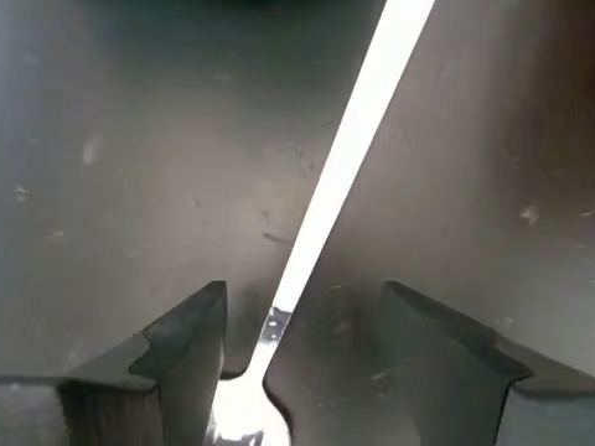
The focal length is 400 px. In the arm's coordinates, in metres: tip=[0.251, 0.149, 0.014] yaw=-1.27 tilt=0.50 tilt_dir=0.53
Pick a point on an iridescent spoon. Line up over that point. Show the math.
Iridescent spoon: at (246, 420)
Going straight down, the gripper lands at: (305, 294)
Error right in the picture ≈ -0.020 m
Error up in the picture ≈ -0.041 m
Picture right, in the arm's axes = (cos(yaw), sin(yaw)) = (cos(-1.27), sin(-1.27)) = (0.296, -0.955)
Picture up, in the arm's axes = (-sin(yaw), cos(yaw)) = (0.955, 0.296)
Move = error right * picture right + error up * picture up = -0.020 * (0.296, -0.955) + (-0.041) * (0.955, 0.296) = (-0.045, 0.007) m
Goal = tip + move = (0.251, 0.149) + (-0.045, 0.007) = (0.206, 0.156) m
Length of the move = sqrt((-0.045)^2 + 0.007^2) = 0.046 m
Lined up before the move (within 0.02 m)? 0.046 >= 0.02, so no
